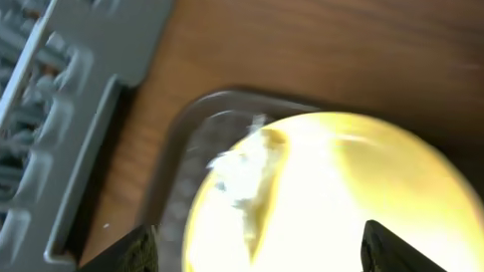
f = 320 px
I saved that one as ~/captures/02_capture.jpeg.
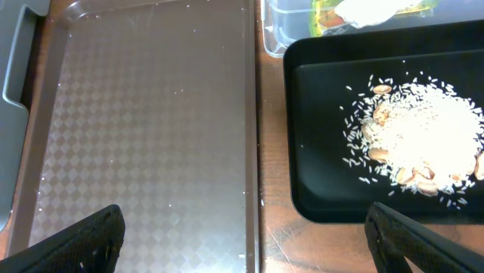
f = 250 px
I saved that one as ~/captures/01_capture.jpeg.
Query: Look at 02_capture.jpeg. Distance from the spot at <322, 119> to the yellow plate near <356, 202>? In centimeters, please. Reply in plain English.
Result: Around 6 centimeters.
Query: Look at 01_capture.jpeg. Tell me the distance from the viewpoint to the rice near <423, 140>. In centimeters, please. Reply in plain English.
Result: The camera is 25 centimeters from the rice near <423, 140>.
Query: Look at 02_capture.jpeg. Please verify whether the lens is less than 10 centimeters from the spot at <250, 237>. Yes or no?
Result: no
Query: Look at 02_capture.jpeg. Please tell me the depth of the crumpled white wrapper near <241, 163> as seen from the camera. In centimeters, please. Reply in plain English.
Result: Somewhere near 22 centimeters.
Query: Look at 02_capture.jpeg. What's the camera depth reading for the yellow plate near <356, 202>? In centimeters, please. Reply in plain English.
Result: Looks like 22 centimeters.
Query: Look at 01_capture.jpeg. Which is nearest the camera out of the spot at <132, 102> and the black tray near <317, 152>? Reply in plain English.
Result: The black tray near <317, 152> is the nearer one.
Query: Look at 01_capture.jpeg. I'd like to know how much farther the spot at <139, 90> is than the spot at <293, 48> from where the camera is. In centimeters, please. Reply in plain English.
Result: 6 centimeters behind.
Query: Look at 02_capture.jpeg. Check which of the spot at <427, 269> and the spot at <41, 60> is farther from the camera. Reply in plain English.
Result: Probably the spot at <41, 60>.
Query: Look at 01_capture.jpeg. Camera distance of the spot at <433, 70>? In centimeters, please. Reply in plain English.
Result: Its depth is about 27 centimeters.
